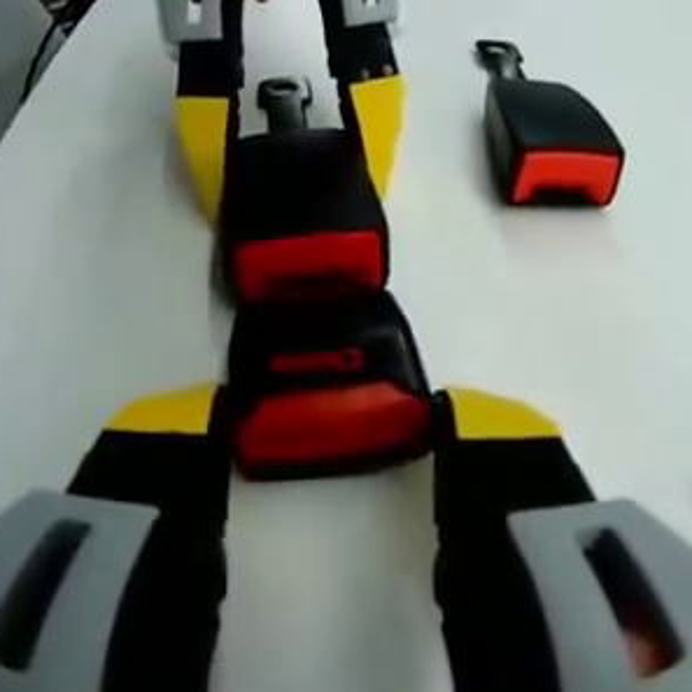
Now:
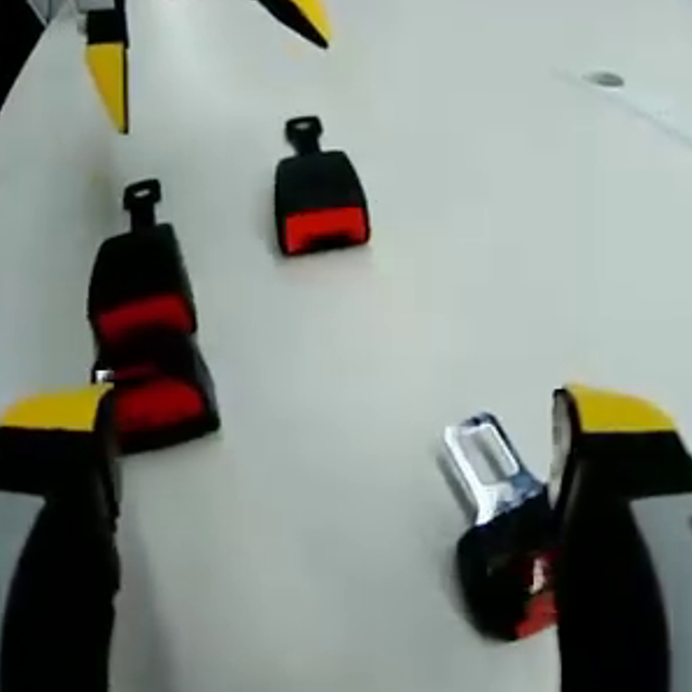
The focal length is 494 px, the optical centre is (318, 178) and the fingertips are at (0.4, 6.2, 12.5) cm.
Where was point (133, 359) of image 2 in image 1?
[312, 344]
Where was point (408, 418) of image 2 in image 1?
[679, 457]
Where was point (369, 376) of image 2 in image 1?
[629, 391]
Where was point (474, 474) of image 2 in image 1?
out of view
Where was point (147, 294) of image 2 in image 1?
[320, 229]
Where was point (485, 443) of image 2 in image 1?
out of view
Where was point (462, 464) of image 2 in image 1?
out of view
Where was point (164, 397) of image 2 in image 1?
[368, 408]
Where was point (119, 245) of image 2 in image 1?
[261, 150]
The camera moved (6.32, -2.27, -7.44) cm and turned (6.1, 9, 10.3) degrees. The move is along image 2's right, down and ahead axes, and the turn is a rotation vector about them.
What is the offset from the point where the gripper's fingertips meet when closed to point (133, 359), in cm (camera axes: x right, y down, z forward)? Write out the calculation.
In image 1: (312, 344)
Lens distortion: too large to triangulate
Depth by eye ~ 18.0 cm
Right of the camera ~ -7.4 cm
Down from the camera ~ 7.3 cm
From the fingertips = (right, down, depth) - fingertips = (-7.4, 7.3, 18.0) - (0.4, 6.2, 12.5) = (-7.8, 1.1, 5.5) cm
Between the fingers? no
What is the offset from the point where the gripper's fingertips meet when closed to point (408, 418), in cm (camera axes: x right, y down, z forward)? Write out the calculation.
In image 1: (679, 457)
Lens distortion: too large to triangulate
Depth by eye ~ 17.9 cm
Right of the camera ~ 3.6 cm
Down from the camera ~ 9.6 cm
From the fingertips = (right, down, depth) - fingertips = (3.6, 9.6, 17.9) - (0.4, 6.2, 12.5) = (3.2, 3.4, 5.4) cm
Between the fingers? no
